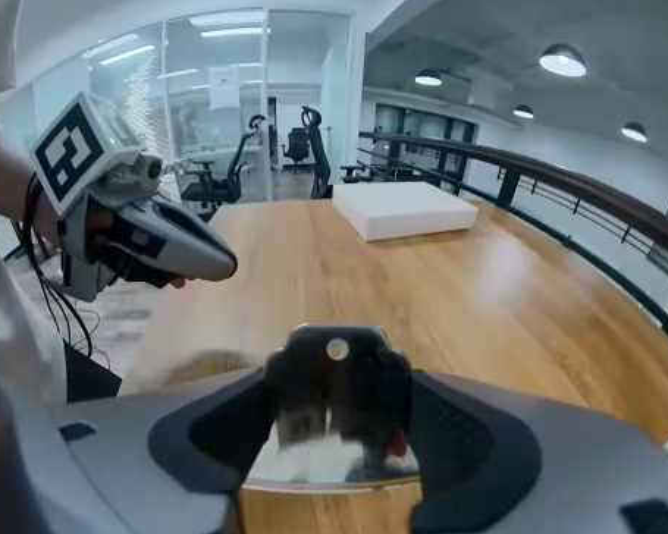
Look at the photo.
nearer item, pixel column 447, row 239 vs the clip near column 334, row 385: The clip near column 334, row 385.
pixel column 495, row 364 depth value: 9 inches.
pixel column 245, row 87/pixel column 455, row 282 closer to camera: Pixel column 455, row 282.
